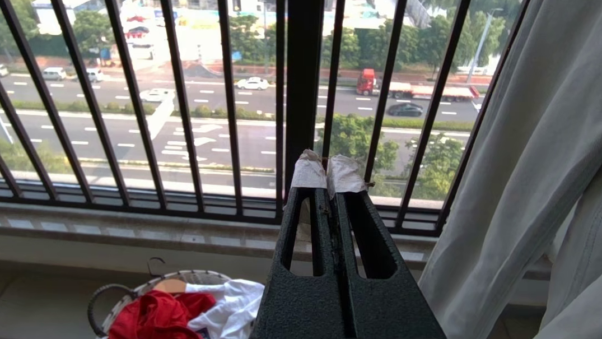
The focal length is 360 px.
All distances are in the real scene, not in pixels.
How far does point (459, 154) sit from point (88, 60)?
103.9cm

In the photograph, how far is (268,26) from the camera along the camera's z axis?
0.874 meters

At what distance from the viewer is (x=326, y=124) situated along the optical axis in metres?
0.990

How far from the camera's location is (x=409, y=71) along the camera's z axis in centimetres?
90.6

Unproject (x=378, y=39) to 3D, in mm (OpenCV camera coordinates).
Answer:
(180, -302, 864)

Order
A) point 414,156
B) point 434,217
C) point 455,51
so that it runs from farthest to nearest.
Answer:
point 434,217
point 414,156
point 455,51

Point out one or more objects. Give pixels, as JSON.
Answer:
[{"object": "small round white laundry basket", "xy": [103, 312]}, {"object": "hanging pale grey-green garment", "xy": [550, 173]}]

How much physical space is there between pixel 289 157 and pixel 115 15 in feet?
1.865

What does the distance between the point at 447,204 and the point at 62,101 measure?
1.181 m

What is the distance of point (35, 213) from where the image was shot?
1.264 meters

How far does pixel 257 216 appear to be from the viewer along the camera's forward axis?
121.2cm

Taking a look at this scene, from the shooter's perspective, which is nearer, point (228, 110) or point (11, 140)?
point (228, 110)

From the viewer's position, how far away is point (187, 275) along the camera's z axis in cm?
101.6

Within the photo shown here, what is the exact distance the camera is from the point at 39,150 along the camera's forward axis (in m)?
1.162

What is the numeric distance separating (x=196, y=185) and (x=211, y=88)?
0.332 m

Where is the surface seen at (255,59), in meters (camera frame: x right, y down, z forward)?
(-0.116, -0.276, 0.931)

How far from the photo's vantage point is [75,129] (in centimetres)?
109.9

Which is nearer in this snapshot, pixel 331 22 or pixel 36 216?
pixel 331 22
